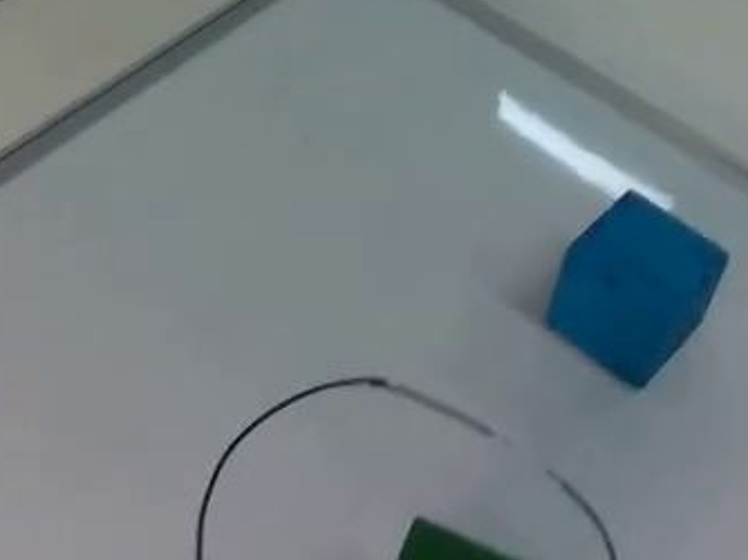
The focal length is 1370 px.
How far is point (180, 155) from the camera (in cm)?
64.0
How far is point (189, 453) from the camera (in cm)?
53.2
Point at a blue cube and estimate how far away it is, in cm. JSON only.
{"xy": [634, 287], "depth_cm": 54.7}
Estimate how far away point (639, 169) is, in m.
0.67
